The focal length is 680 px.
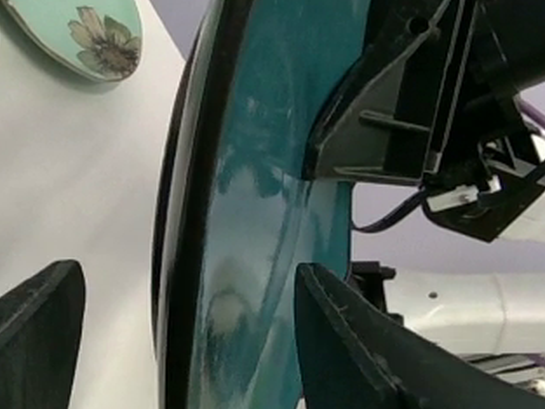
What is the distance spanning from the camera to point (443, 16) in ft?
0.911

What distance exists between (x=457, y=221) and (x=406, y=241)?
0.454m

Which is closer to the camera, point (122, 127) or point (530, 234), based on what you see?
point (530, 234)

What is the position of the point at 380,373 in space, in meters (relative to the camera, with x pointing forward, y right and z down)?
(0.085, 0.013, 0.021)

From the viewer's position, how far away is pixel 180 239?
10.8 cm

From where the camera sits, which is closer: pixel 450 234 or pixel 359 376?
pixel 359 376

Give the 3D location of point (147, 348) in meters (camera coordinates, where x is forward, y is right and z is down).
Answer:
(0.499, -0.093, 0.107)

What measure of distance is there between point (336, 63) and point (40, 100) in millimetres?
323

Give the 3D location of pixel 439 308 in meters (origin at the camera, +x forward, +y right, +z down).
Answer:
(0.524, 0.124, 0.078)

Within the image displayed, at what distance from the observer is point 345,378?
9.4 centimetres

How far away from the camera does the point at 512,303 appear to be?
52.2cm

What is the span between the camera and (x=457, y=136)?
0.386 meters

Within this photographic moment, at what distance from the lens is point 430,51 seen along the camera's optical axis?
278 millimetres

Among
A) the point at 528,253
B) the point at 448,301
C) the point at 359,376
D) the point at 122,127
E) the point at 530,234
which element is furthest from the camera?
the point at 528,253

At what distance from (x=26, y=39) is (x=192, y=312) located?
454 mm

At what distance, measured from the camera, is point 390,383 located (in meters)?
0.082

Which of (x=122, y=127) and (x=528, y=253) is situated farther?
(x=528, y=253)

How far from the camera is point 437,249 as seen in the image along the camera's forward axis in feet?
2.795

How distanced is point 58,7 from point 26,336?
1.625ft

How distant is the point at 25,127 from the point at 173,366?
1.305 ft

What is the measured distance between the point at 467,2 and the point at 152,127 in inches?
15.14

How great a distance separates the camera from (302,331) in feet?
0.447

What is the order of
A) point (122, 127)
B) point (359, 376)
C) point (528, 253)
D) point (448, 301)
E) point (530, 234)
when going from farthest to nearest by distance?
point (528, 253)
point (122, 127)
point (448, 301)
point (530, 234)
point (359, 376)
